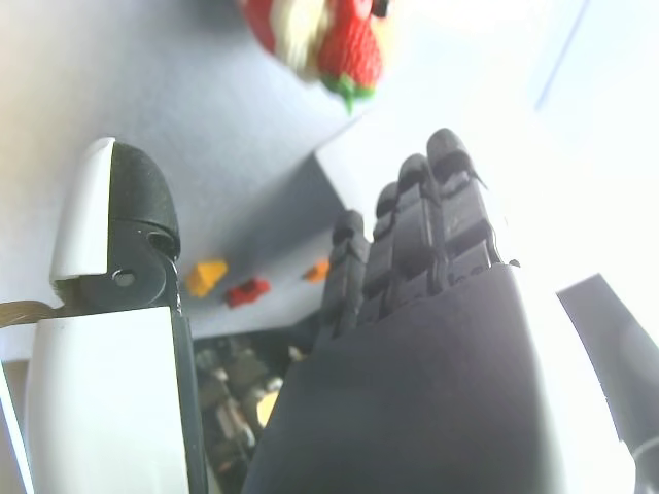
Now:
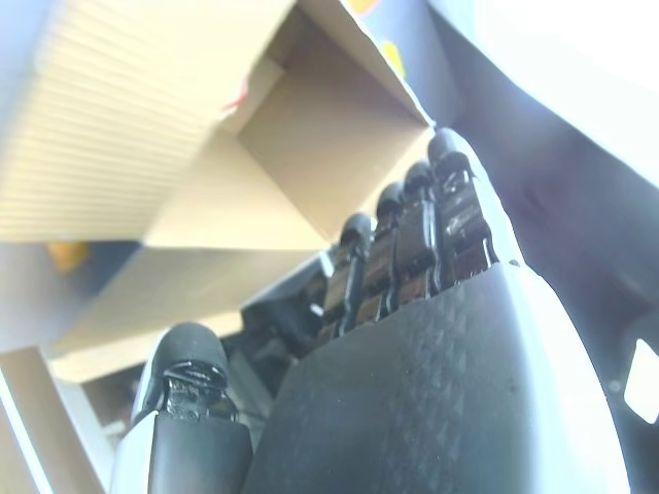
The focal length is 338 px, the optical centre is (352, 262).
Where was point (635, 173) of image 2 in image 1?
[635, 319]
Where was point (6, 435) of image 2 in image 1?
[0, 430]
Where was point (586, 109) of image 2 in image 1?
[614, 266]
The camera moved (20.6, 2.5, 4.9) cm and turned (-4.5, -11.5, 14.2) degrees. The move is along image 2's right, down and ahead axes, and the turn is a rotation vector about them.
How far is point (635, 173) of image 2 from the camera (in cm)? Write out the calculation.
In image 1: (635, 319)
Lens distortion: small
Corrected for the turn = (635, 319) rotated by (4.5, 11.5, -14.2) degrees = (778, 205)
Disparity in x = 778 - 635 = 143 px
Pixels from centre = 778 - 352 = 426 px
Depth = (focal length × move right - pixels from centre × move ahead) / disparity = (338 × 20.6 - 426 × 4.9) / 143 = (6962.8 - 2087.4) / 143 = 4875.4 / 143 = 34.1 cm
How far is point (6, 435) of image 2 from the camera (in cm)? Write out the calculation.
In image 1: (0, 430)
Lens distortion: too large to triangulate
Depth ≈ 48.6 cm
